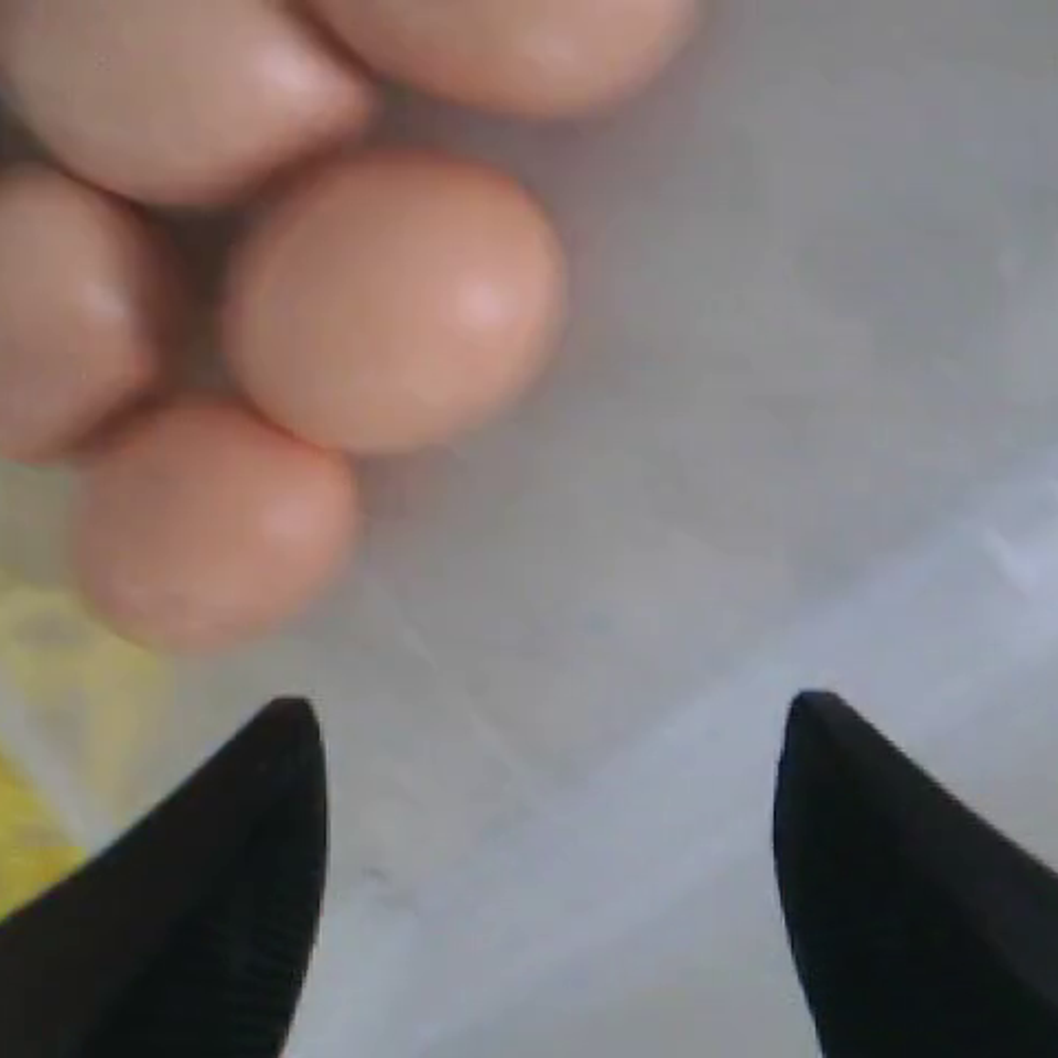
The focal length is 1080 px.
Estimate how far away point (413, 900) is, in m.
0.246
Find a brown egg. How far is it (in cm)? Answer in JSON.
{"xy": [393, 309], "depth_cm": 16.9}
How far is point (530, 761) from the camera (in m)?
0.230
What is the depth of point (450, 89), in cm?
16.5
